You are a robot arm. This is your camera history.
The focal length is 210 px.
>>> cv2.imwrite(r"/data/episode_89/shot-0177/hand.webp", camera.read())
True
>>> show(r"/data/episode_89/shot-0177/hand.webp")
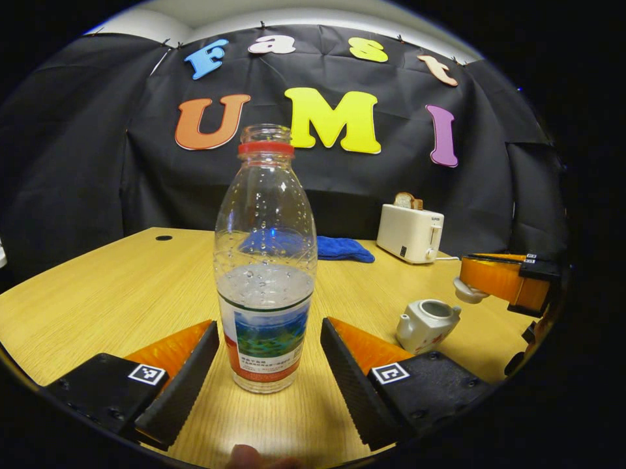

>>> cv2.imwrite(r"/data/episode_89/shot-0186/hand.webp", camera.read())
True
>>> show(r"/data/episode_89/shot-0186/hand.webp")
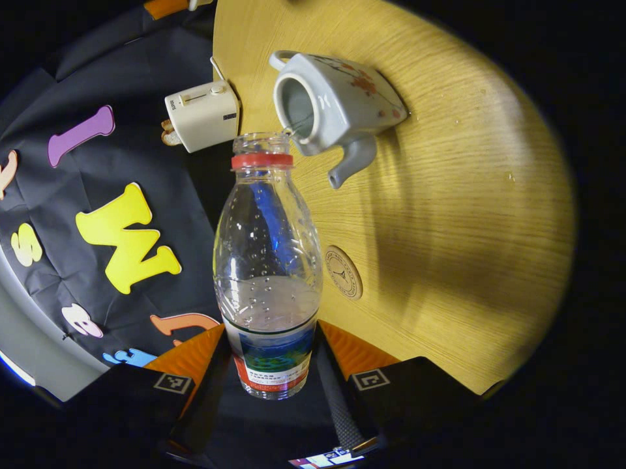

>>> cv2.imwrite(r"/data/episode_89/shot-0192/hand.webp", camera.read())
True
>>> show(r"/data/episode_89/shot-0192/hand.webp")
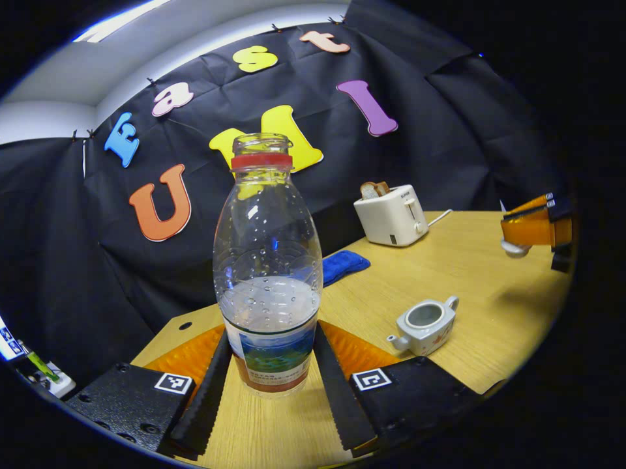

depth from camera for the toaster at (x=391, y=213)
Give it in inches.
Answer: 20.1 inches
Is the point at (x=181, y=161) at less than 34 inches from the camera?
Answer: yes
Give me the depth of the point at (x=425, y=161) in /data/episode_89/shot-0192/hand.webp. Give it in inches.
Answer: 27.3 inches
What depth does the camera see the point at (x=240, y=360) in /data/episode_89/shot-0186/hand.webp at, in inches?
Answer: 4.0 inches
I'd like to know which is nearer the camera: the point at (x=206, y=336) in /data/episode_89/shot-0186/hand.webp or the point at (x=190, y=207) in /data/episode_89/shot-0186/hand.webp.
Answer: the point at (x=206, y=336) in /data/episode_89/shot-0186/hand.webp
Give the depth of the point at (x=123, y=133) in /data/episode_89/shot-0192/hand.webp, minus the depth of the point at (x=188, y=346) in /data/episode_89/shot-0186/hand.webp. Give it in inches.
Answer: 19.4 inches
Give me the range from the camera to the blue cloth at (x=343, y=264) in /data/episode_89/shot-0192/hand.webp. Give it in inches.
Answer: 21.1 inches
